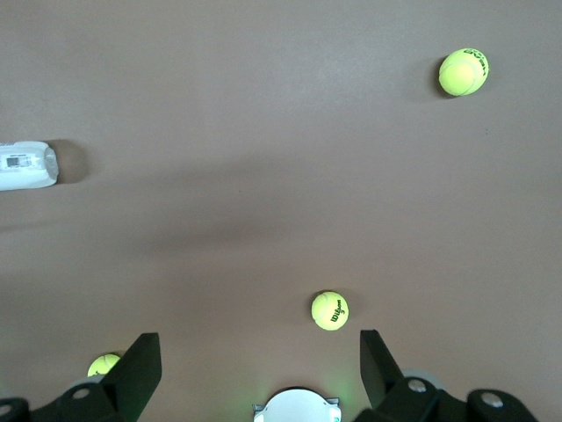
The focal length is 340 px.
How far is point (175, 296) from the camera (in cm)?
65.8
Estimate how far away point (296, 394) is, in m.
0.706
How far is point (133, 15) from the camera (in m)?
0.519
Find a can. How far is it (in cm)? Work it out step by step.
Location: (25, 164)
Edges: (27, 142), (30, 188)
Apparent size = sqrt((30 - 27)^2 + (188 - 142)^2) = 46 px
Actual size ≈ 7.5 cm
Distance from the camera = focal length * actual size / apparent size = 340 * 7.5 / 46 = 55.4 cm
